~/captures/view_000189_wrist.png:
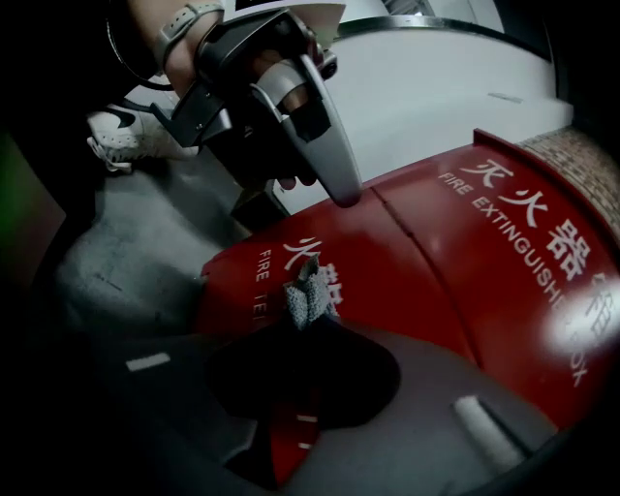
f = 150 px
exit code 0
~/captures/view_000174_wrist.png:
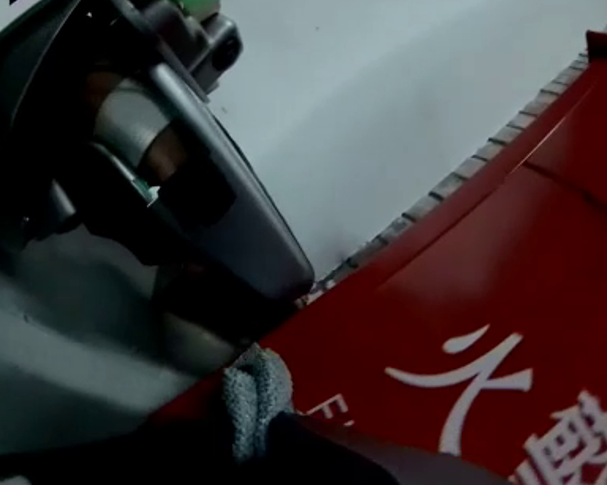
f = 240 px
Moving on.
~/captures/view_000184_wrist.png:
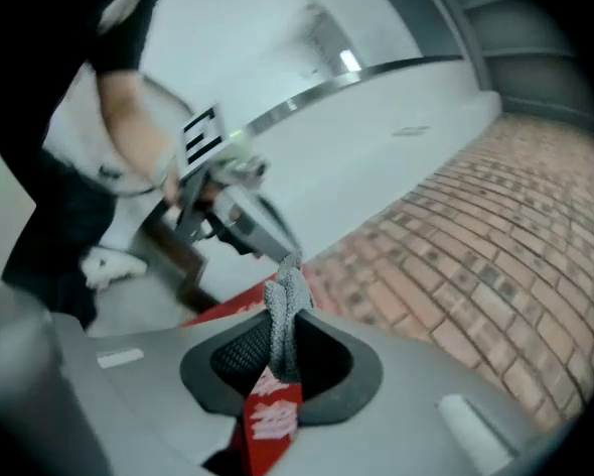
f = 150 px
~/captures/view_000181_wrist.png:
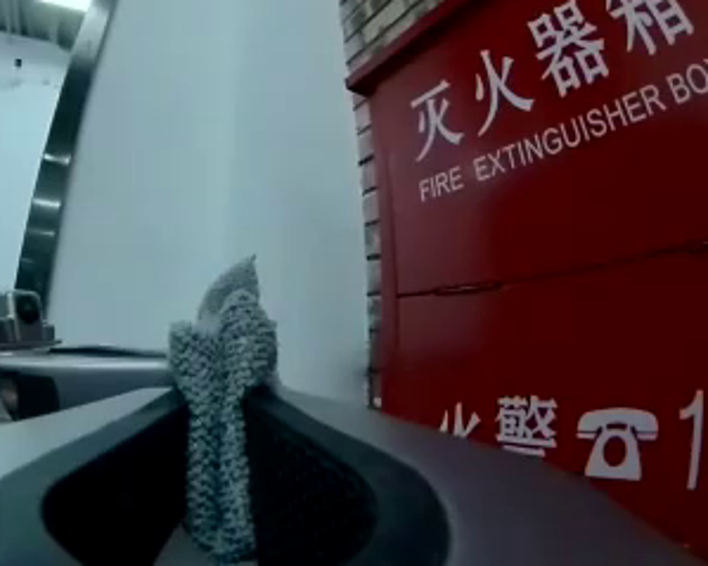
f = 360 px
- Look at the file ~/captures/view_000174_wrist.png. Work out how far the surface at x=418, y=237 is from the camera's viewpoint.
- ~12.3 cm
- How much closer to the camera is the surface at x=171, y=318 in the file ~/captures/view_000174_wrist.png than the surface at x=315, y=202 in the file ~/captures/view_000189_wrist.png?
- 15.4 cm
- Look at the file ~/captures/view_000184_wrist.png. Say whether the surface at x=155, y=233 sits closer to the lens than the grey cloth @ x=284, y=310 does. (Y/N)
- N
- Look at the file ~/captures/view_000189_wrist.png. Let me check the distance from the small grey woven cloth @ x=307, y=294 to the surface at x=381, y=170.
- ~44.3 cm
